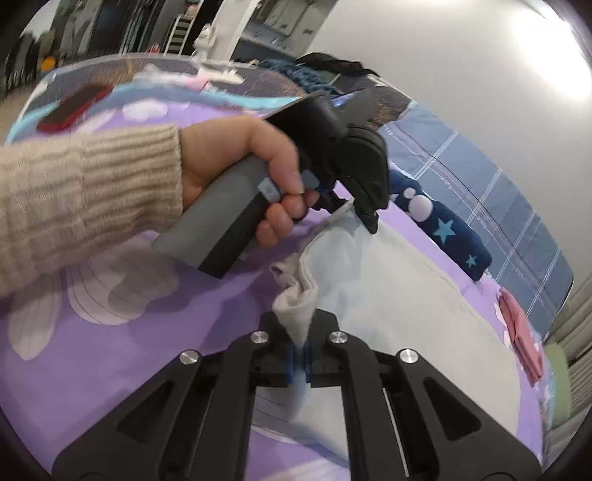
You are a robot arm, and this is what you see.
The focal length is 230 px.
Q1. Give me the depth of point (270, 136).
(a) 119 millimetres
(b) 209 millimetres
A1. (a) 119 millimetres

Q2. Estimate how far from the lens point (221, 406) is.
(a) 46 millimetres
(b) 65 millimetres
(c) 33 millimetres
A2. (a) 46 millimetres

Q3. How far into the scene is point (269, 360), counting from the camera?
(a) 73 millimetres
(b) 37 millimetres
A3. (a) 73 millimetres

Q4. For this image, determine the depth of point (380, 52).
(a) 1084 millimetres
(b) 2012 millimetres
(c) 3735 millimetres
(d) 6933 millimetres
A4. (a) 1084 millimetres

